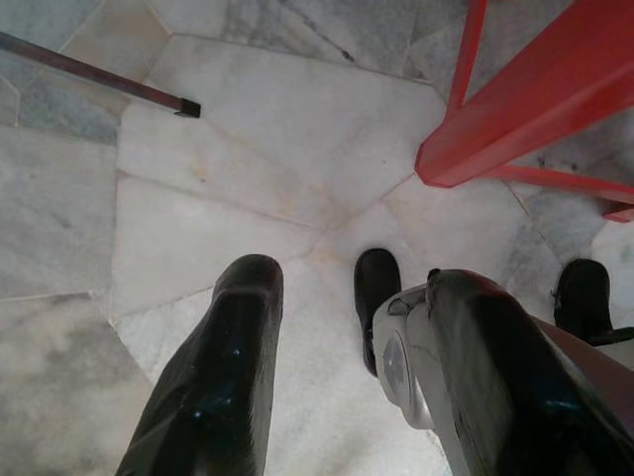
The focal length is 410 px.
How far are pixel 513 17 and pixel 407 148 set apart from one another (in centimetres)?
27.0

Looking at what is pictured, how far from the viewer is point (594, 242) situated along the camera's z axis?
24.97 inches

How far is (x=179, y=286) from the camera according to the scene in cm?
64.8

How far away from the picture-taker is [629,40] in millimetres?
242

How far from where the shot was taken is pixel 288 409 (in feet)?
2.126

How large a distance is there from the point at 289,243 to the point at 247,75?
27.7 cm

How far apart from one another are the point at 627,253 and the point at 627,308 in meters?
0.090

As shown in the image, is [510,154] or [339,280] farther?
[339,280]

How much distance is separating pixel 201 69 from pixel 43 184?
1.050ft

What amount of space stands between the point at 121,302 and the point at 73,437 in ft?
0.804

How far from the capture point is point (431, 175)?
0.571m

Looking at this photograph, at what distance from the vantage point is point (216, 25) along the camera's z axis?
63.0cm

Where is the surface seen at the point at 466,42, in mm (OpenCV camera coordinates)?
(227, -306, 611)

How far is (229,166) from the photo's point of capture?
639mm

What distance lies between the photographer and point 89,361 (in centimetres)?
65.6

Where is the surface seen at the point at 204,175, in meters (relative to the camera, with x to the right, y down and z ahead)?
(-0.185, -0.104, 0.640)

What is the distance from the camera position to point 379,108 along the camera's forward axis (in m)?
0.629

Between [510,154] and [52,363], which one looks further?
[52,363]

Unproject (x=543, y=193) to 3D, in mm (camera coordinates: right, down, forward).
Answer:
(358, -73, 632)

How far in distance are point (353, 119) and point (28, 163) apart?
53.3 centimetres
